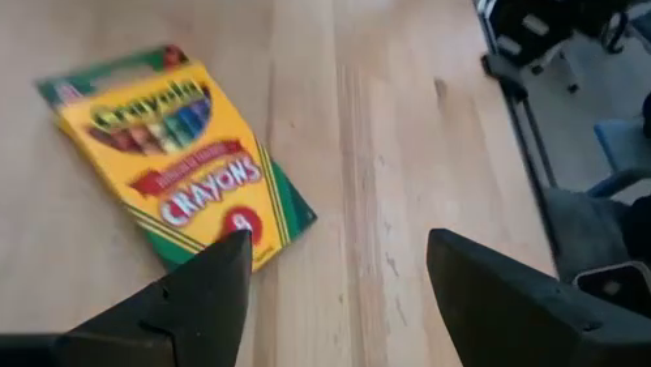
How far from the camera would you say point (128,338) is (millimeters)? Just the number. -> 55
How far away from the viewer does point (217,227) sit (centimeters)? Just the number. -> 17.0
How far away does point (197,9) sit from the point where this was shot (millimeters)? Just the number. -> 230
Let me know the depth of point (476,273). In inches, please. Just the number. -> 3.3
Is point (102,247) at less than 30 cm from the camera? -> Yes.
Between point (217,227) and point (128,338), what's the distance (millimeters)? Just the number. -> 116
